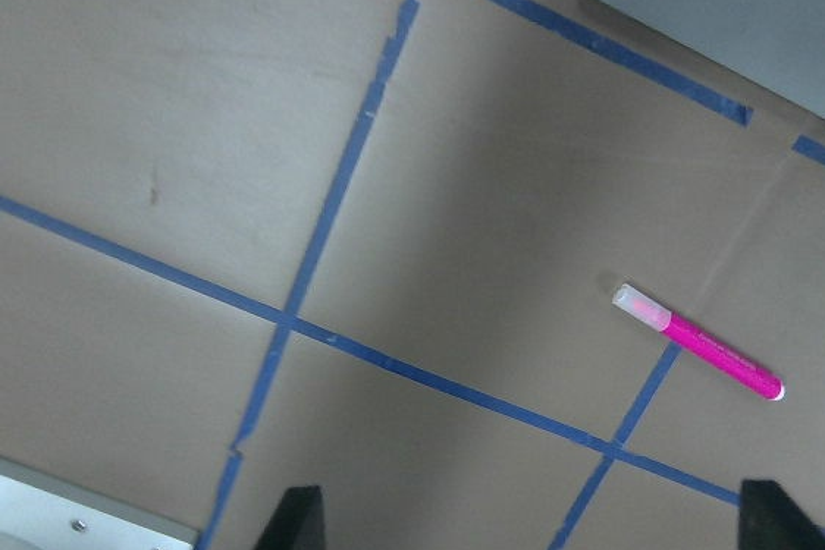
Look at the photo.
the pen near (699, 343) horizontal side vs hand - Right
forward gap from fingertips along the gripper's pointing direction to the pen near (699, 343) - 28 centimetres
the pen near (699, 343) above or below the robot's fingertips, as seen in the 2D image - Above
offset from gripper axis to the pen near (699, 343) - Right 13 centimetres, then down 3 centimetres
